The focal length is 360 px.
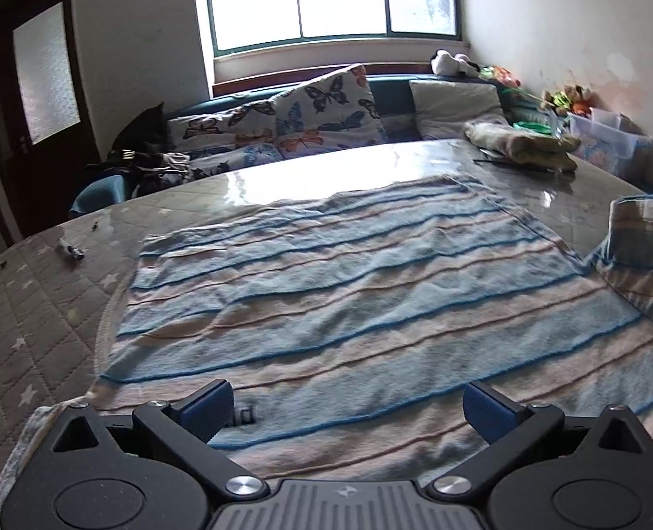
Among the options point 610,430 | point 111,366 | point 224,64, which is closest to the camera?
point 610,430

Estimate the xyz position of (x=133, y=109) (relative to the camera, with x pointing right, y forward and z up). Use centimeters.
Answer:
(-115.5, 175.9, 95.1)

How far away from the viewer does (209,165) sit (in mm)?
1656

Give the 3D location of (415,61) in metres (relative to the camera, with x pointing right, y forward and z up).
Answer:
(0.688, 2.496, 1.679)

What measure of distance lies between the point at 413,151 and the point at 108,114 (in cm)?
201.0

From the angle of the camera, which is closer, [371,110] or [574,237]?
[574,237]

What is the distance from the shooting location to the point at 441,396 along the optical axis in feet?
0.581

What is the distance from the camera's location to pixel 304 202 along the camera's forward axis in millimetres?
435

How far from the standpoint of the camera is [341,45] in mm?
2370

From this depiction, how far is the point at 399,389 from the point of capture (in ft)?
0.605

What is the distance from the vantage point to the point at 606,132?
4.031ft

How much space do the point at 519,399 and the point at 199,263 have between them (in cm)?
30.2

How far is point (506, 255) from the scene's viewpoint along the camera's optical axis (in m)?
0.284

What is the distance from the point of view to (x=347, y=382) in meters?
0.196

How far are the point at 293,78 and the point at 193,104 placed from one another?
0.692 metres

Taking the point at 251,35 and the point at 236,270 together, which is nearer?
the point at 236,270

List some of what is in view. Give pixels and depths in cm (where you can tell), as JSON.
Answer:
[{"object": "quilted table", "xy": [34, 305]}, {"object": "striped towel", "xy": [346, 295], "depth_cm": 26.6}]

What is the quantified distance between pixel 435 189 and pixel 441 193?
0.015 metres
